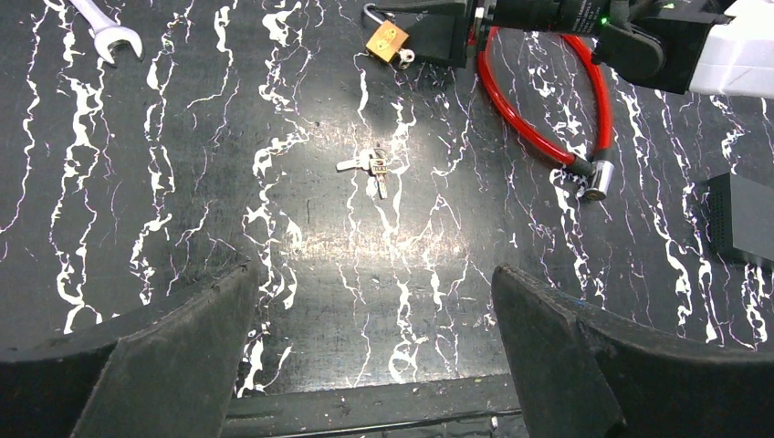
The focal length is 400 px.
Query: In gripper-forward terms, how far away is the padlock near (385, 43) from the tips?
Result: 12.8 inches
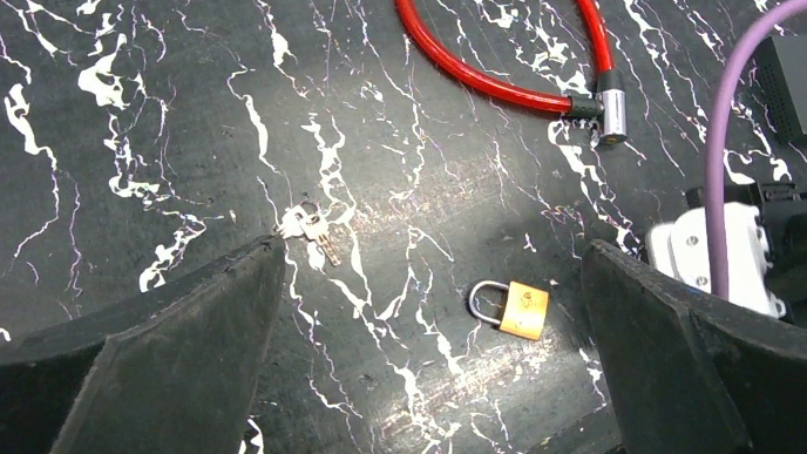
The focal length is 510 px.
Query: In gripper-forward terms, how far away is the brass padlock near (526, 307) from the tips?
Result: 3.4 inches
